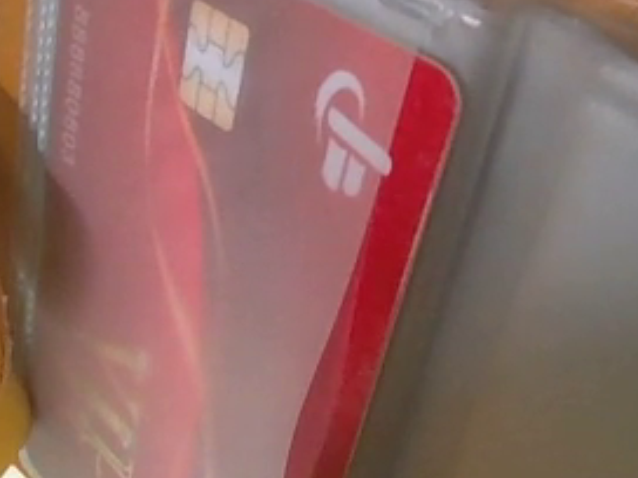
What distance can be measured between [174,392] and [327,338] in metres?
0.027

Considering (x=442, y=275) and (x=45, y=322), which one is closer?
(x=442, y=275)

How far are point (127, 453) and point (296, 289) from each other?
43 millimetres

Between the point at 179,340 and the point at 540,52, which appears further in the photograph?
the point at 179,340

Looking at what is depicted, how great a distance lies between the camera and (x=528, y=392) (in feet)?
0.243

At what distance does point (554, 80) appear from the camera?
66 millimetres

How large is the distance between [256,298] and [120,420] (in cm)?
3.5

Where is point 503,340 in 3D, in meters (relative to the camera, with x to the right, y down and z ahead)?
(0.015, 0.008, 0.074)

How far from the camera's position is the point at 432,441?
0.269ft

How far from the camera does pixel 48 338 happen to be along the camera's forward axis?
0.407ft

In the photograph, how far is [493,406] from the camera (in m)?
0.077

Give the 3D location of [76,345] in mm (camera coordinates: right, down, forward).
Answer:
(-31, 14, 119)

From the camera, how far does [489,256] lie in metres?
0.073

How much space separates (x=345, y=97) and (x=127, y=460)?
62 mm

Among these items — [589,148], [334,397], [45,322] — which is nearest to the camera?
[589,148]

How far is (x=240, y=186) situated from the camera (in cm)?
8.8

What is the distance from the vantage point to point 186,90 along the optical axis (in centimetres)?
9.1

